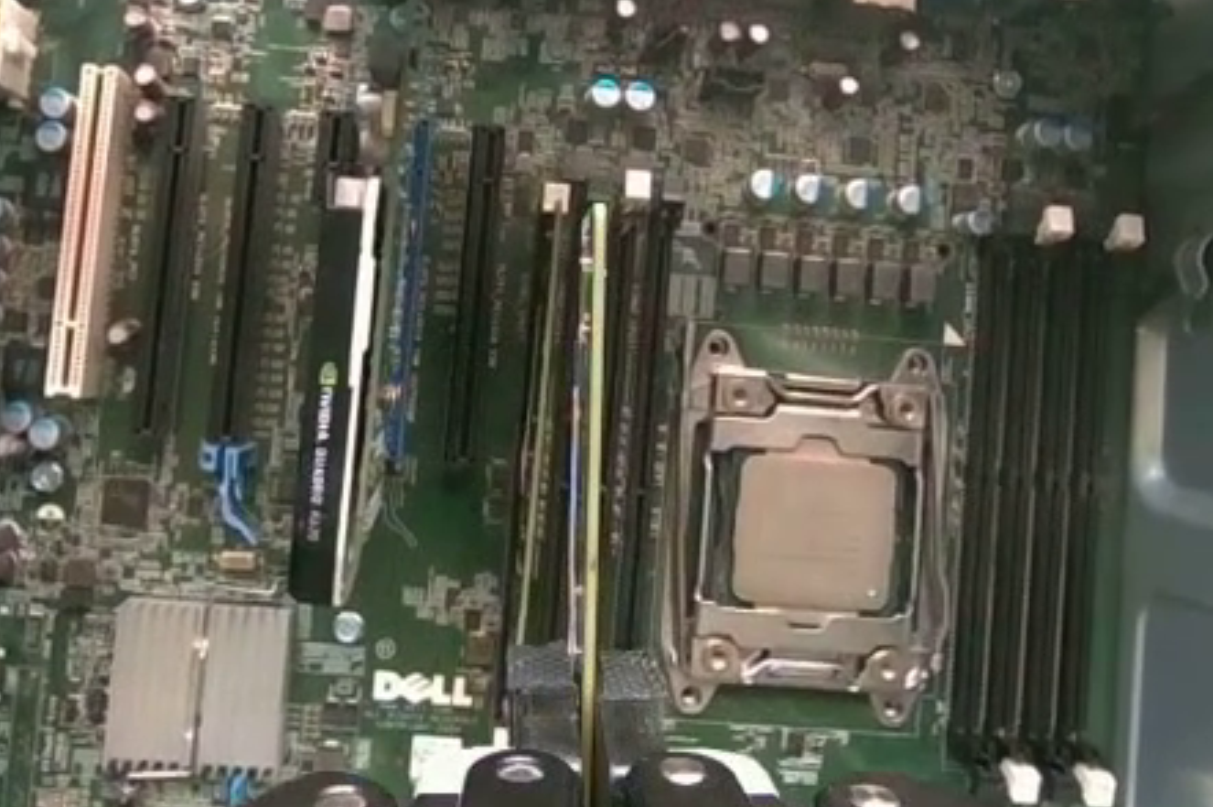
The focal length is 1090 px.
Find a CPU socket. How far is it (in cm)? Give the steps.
Pixel: (805, 555)
Opposite edges: (799, 686), (819, 379)
Size in the image = sqrt((819 - 799)^2 + (686 - 379)^2) = 308 px
Physical size: about 8.2 cm
Depth = focal length * physical size / size in the image = 1090 * 8.2 / 308 = 29.0 cm
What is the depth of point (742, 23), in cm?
30.2
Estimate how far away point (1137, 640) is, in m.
0.294
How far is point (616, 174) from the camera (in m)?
0.298
